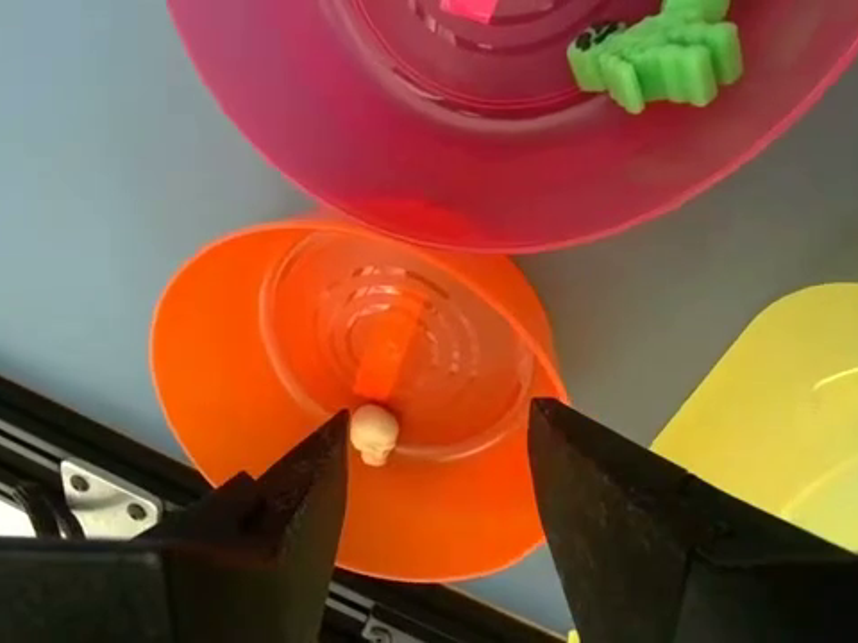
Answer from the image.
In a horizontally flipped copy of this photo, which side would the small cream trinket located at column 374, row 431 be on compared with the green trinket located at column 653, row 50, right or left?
Right.
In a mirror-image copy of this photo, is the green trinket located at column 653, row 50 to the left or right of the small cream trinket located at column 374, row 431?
Left.
